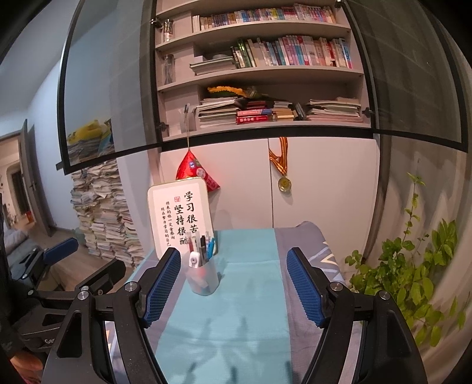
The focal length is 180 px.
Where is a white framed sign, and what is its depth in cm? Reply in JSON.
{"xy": [179, 207], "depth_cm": 53.5}
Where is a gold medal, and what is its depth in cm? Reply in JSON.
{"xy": [284, 183], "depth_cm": 75.2}
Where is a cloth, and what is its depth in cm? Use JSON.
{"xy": [250, 332], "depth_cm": 28.3}
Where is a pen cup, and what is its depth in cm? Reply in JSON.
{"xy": [203, 281], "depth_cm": 37.2}
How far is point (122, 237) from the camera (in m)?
1.145
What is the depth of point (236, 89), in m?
0.744
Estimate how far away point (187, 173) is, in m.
0.717
